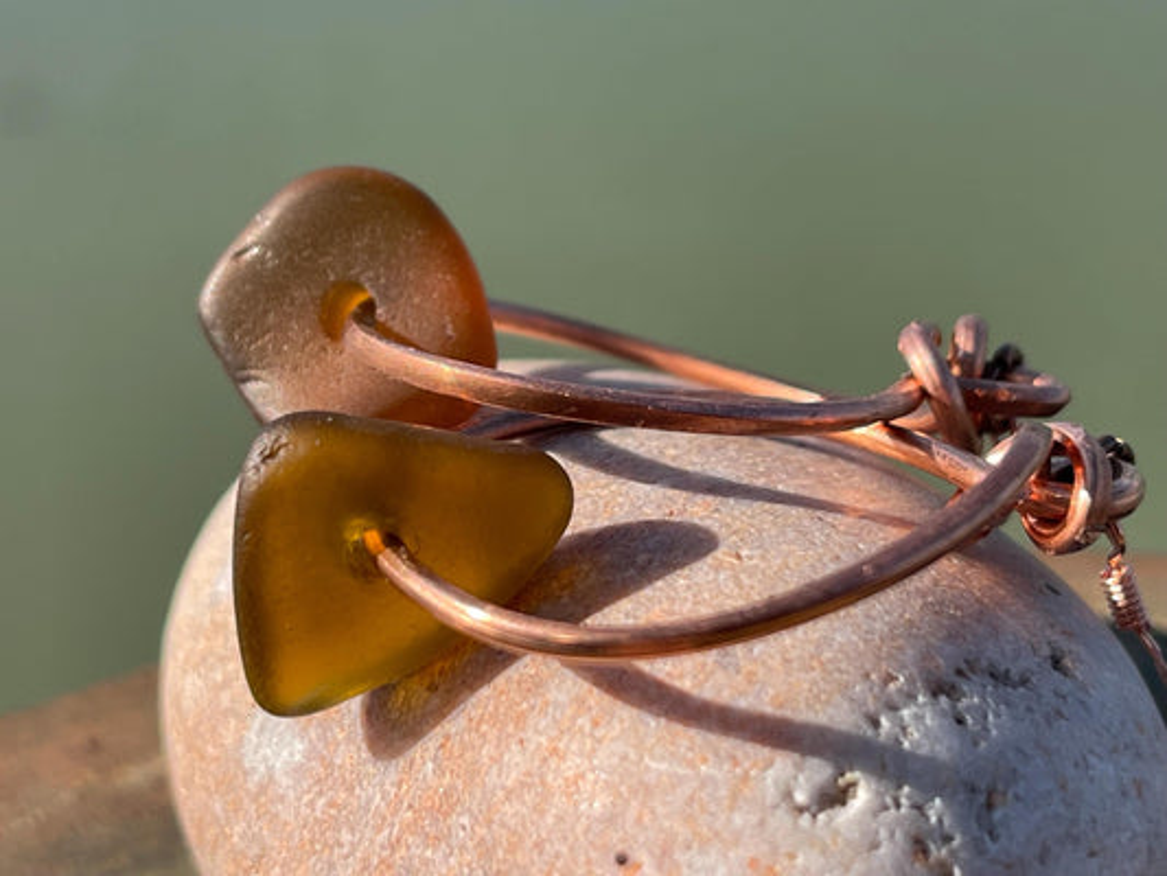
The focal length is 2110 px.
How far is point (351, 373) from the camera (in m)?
0.10
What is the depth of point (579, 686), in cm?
9.0
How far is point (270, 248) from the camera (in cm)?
10.7
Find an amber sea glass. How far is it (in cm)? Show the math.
Location: (336, 570)
Edges: (239, 627), (541, 452)
Apparent span = sqrt((541 - 239)^2 + (627 - 452)^2) = 349 px
True span: about 1.5 cm
Distance from the camera = focal length * true span / apparent span = 2110 * 1.5 / 349 = 9.1 cm
